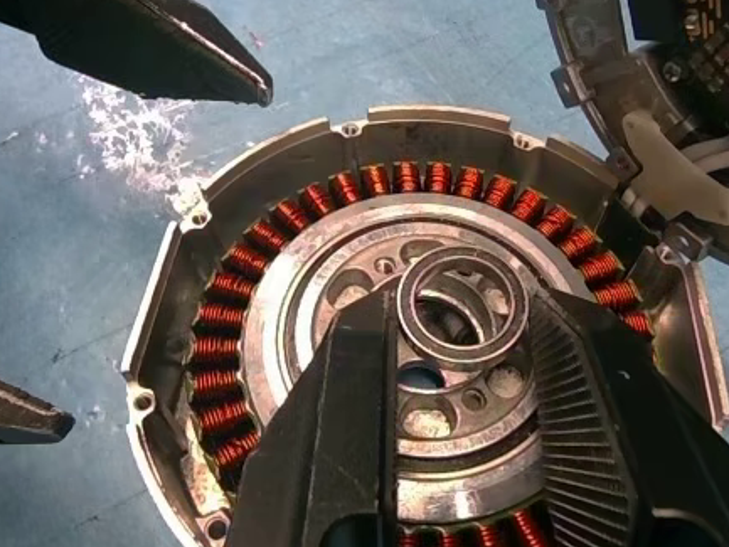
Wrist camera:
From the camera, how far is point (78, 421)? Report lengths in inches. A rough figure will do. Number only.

5

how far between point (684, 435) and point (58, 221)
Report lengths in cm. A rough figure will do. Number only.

15

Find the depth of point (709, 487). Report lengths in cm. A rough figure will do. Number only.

6

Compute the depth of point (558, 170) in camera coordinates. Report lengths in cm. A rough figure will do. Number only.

13

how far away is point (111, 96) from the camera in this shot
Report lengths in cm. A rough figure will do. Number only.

18

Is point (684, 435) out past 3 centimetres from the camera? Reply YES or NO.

YES

